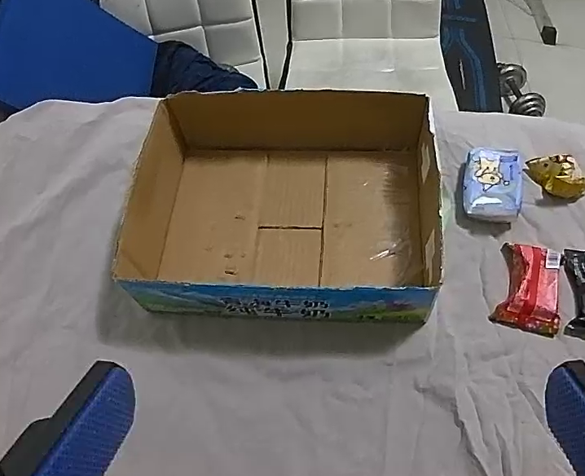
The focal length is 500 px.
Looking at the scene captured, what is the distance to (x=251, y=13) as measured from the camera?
112.4cm

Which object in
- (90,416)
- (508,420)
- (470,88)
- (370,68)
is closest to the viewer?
(90,416)

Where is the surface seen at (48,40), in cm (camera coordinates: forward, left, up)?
(81.9, 47.4, 36.7)

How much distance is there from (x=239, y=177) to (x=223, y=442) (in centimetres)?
34.2

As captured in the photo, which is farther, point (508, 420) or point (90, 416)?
point (508, 420)

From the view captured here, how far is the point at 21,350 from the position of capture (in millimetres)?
558

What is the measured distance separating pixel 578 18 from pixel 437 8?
1314 millimetres

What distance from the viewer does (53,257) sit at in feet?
2.03

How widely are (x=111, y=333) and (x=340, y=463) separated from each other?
0.30 metres

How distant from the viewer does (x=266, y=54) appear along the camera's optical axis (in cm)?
132.2

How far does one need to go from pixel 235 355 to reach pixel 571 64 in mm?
1915

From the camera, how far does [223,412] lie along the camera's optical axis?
1.690ft

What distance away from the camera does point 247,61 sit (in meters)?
1.23

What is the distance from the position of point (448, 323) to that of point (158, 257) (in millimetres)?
355

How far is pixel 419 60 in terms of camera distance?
1195 mm

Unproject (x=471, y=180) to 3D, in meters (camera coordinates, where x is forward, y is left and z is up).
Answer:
(0.603, -0.226, 0.072)

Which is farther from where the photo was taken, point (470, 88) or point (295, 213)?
point (470, 88)

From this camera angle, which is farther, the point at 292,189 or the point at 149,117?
the point at 149,117

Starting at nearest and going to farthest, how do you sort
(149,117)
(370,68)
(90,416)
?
(90,416) → (149,117) → (370,68)

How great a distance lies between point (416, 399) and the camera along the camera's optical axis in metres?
0.51

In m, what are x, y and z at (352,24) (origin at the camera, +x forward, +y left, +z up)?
(1.216, -0.150, 0.559)

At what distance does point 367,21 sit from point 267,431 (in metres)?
1.06

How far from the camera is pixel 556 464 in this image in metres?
0.45
